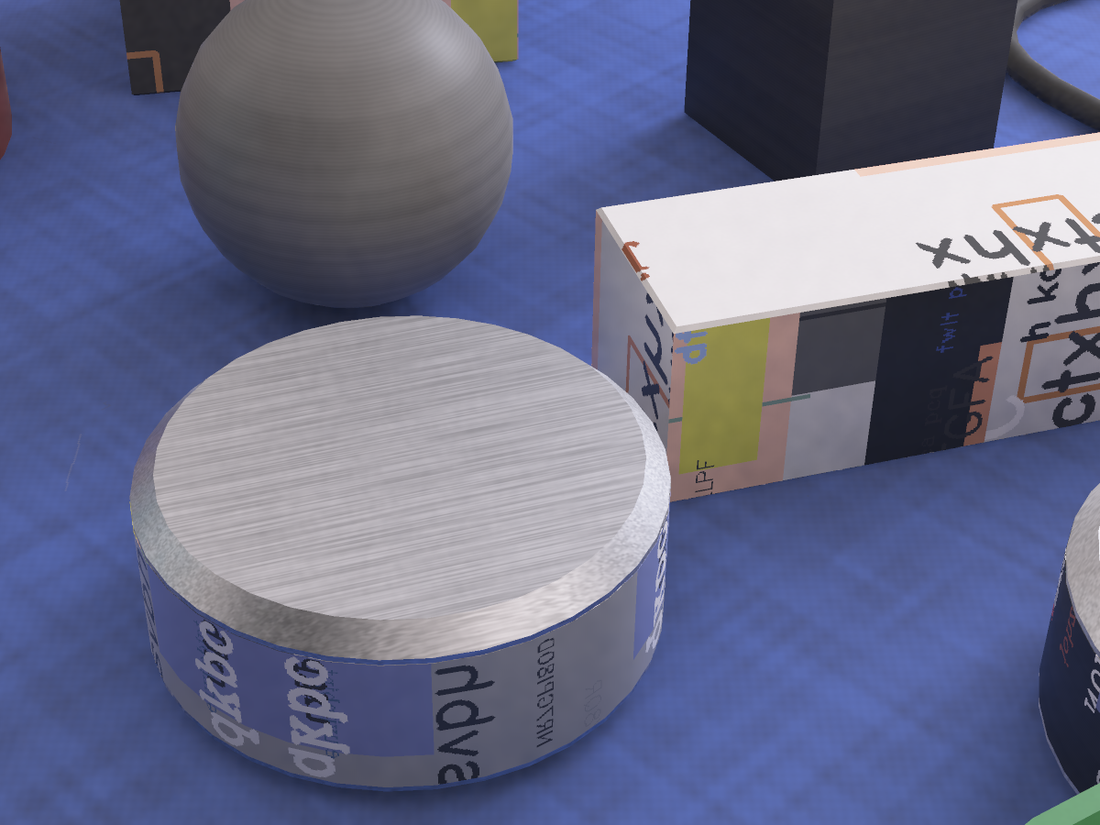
camera to the ball at (344, 145) distance pls Approximately 36.3 centimeters.
How far away from the viewer does the can at (402, 552) sit? Somewhere near 29.3 centimeters.
Looking at this photo, is point (582, 282) or point (753, 772) farther from where the picture was taken? I'd go with point (582, 282).
